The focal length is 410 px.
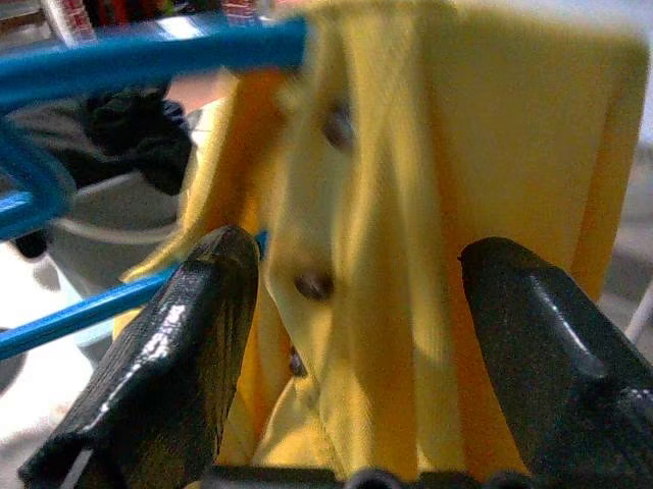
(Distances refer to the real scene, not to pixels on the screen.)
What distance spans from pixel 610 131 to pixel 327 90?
0.227ft

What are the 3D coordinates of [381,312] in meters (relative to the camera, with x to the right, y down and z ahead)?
(0.013, 0.017, 0.095)

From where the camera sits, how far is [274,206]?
106mm

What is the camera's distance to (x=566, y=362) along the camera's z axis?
0.061 meters

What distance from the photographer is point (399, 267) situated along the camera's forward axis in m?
0.089

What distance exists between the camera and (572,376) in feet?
0.197

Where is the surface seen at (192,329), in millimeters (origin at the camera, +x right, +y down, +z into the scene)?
(-20, 14, 63)

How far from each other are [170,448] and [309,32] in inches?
3.03

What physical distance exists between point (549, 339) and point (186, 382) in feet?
0.186

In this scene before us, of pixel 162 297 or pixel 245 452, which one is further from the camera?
pixel 245 452

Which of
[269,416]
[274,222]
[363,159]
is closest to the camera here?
[363,159]

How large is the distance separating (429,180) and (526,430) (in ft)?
0.160

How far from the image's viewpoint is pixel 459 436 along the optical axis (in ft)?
0.316

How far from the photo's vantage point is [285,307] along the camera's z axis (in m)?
0.112

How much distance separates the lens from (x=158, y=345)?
60mm

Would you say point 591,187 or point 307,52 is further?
point 591,187

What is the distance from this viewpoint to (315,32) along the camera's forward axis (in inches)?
3.14

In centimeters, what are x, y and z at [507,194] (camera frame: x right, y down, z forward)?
(4.3, -1.1, 9.7)

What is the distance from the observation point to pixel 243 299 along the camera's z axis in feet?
0.292

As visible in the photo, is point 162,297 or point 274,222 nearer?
point 162,297

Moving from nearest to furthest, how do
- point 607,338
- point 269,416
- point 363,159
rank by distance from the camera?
point 607,338
point 363,159
point 269,416

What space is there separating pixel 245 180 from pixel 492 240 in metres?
0.066

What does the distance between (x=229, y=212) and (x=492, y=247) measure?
0.070 m
